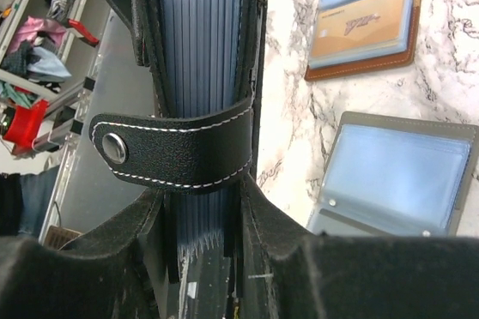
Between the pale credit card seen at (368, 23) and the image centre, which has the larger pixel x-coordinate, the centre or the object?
the object
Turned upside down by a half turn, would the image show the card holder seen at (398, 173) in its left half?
yes
